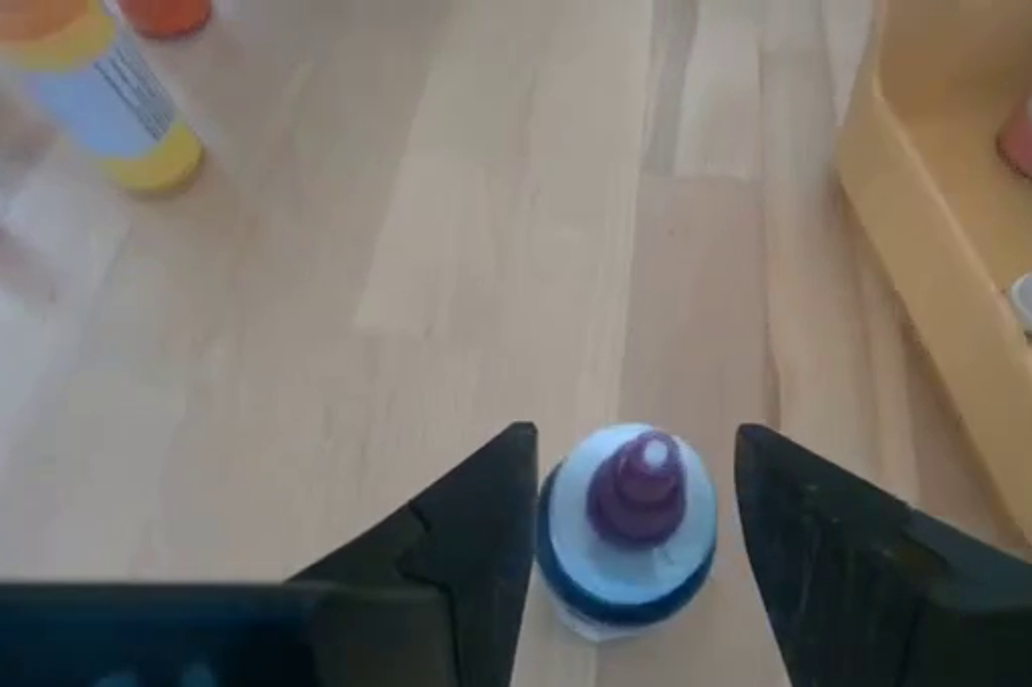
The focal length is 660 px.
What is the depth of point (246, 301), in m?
0.218
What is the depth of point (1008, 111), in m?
0.239
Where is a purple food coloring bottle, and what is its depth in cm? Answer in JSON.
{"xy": [625, 528], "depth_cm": 11.2}
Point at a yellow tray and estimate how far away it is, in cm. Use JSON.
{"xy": [936, 222], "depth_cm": 18.0}
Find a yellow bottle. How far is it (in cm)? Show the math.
Position in the image: (101, 91)
Opposite edges: (51, 116), (135, 40)
Apparent span = √((135 − 51)² + (116 − 40)²) = 113 px
Actual span ≈ 3.5 cm
Depth = focal length × actual span / apparent span = 660 × 3.5 / 113 = 20.4 cm
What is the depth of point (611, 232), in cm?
23.0
